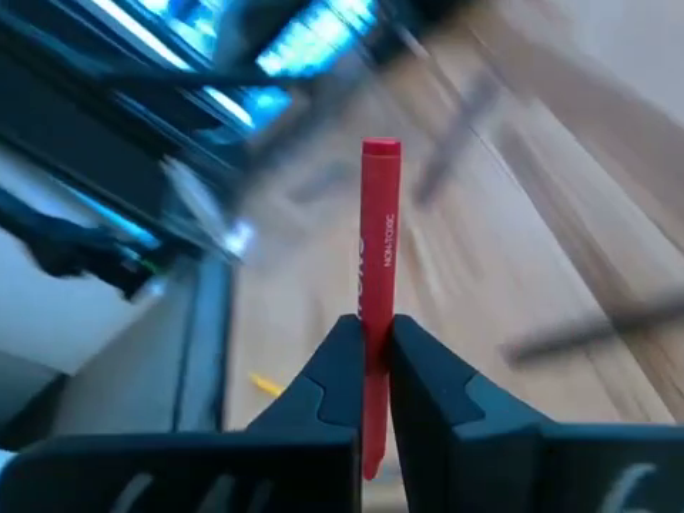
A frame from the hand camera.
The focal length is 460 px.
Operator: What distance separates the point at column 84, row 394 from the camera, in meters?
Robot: 3.116 meters
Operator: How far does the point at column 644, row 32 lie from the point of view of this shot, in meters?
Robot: 0.312 meters
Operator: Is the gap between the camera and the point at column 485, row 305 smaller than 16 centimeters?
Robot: no
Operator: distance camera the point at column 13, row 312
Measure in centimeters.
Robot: 315.0 centimeters
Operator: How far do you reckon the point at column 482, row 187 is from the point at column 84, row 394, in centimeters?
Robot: 349.0 centimeters
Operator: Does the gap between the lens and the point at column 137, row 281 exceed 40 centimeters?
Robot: yes
